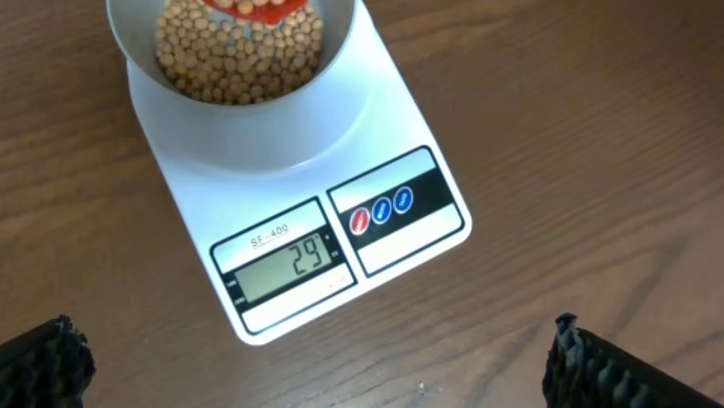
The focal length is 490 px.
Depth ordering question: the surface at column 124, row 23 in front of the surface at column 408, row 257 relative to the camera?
Yes
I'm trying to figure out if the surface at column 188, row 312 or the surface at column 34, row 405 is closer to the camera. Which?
The surface at column 34, row 405 is closer.
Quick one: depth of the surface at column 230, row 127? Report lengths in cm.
I'd say 25.8 centimetres.
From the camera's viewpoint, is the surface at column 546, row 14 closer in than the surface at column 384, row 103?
No
